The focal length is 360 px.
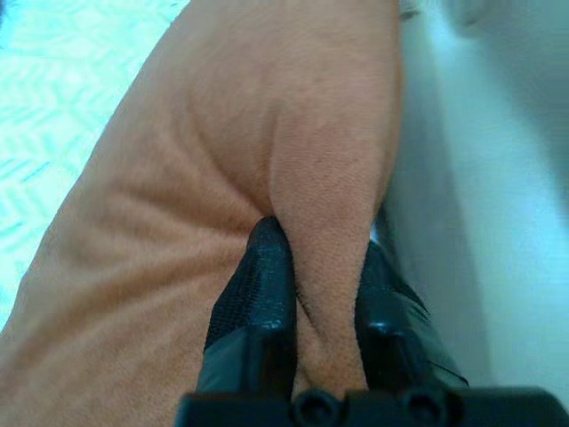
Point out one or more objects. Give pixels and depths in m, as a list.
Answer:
- orange pillow (214, 159): 0.113 m

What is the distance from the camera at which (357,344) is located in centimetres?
6.4

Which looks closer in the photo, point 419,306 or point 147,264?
point 419,306

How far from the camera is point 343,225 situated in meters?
0.072

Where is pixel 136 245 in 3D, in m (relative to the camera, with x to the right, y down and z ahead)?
(-0.048, 0.011, 0.116)

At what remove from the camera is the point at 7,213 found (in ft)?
0.921

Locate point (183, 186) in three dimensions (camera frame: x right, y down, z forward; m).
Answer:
(-0.033, -0.008, 0.116)

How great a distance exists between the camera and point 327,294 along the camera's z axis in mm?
68

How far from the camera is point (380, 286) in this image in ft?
0.211

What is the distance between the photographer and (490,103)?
0.671ft

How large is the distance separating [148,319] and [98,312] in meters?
0.022

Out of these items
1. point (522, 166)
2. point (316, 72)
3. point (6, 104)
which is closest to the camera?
point (316, 72)

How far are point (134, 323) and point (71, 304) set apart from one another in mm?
31

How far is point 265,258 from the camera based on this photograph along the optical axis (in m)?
0.072

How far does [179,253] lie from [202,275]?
1.2 cm

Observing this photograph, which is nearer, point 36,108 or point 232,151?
point 232,151

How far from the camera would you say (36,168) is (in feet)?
1.016
